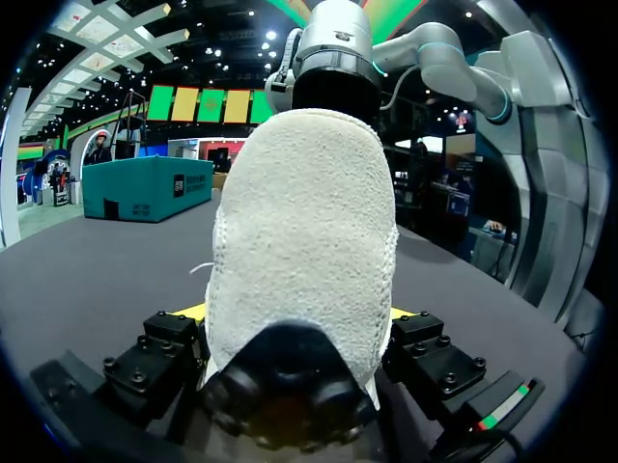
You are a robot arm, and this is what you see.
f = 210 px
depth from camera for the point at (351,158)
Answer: 6cm.
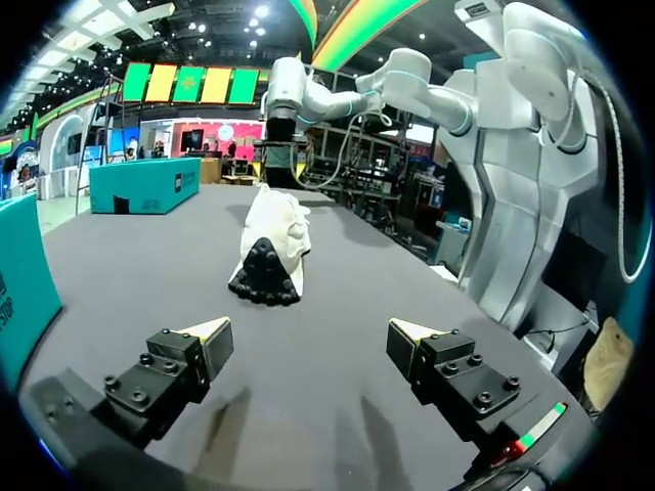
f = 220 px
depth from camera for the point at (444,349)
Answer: 6cm.
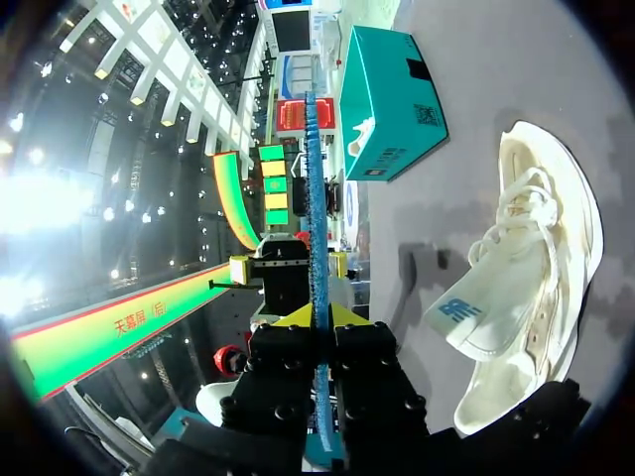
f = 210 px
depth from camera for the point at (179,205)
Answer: 537cm.
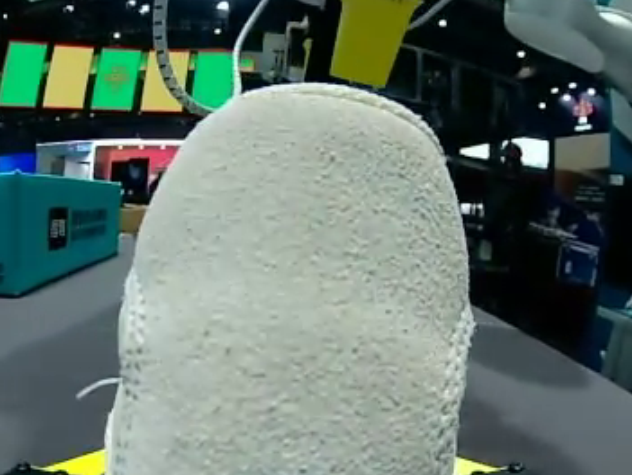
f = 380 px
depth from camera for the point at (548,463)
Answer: 15cm.
